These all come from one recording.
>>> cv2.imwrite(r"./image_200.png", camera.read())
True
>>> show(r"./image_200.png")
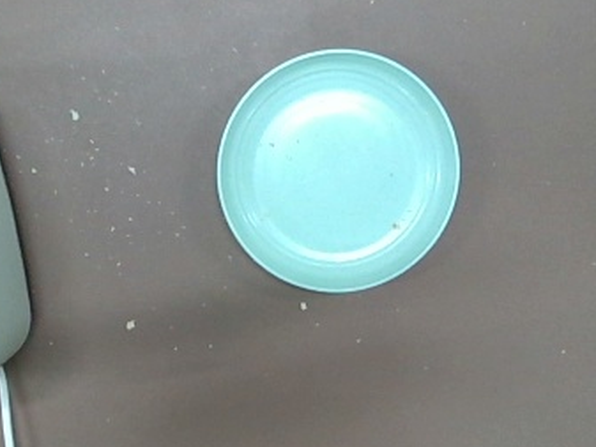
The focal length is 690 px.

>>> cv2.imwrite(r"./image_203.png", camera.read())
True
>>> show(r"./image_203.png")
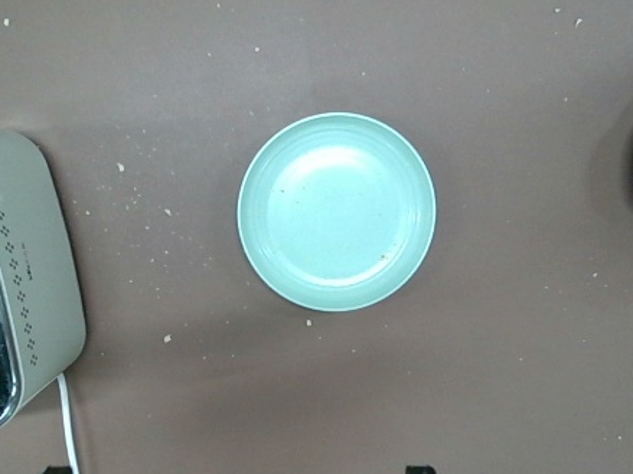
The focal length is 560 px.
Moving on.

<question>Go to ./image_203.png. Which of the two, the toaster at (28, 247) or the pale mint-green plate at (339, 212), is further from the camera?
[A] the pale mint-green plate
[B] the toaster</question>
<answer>[A] the pale mint-green plate</answer>
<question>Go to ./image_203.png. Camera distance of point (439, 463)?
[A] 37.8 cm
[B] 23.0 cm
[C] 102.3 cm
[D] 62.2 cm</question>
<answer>[D] 62.2 cm</answer>
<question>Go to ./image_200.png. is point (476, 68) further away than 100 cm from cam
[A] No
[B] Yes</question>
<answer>[A] No</answer>
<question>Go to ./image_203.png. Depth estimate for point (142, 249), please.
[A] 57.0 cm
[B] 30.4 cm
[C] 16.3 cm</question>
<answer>[A] 57.0 cm</answer>
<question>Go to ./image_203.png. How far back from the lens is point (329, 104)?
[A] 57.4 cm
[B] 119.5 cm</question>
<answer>[A] 57.4 cm</answer>
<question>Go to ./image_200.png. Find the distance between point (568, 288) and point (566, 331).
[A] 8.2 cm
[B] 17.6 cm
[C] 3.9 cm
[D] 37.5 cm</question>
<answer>[C] 3.9 cm</answer>
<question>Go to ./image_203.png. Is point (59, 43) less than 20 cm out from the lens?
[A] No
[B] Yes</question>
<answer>[A] No</answer>
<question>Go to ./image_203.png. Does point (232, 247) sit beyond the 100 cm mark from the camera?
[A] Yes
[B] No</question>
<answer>[B] No</answer>
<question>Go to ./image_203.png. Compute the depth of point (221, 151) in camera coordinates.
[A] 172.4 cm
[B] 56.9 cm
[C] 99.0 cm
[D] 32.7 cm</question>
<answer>[B] 56.9 cm</answer>
